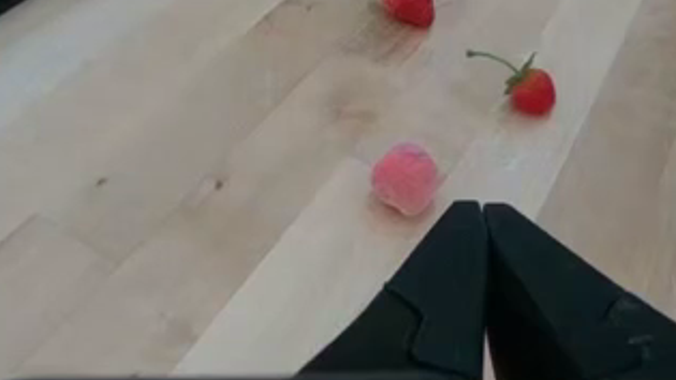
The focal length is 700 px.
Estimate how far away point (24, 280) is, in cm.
27.5
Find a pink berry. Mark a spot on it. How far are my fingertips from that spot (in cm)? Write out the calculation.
Where the fingertips would meet: at (488, 238), depth ≈ 11.0 cm
Pink berry: at (406, 168), depth ≈ 31.4 cm
Forward = object depth − fingertip depth = 31.4 − 11.0 = 20.4 cm
Right of the fingertips ≈ -1.8 cm
Down from the fingertips ≈ 0.4 cm
Straight-line distance = √(forward² + right² + down²) = √(20.4² + (-1.8)² + 0.4²) = 20.5 cm
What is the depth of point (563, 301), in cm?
7.2
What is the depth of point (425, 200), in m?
0.317
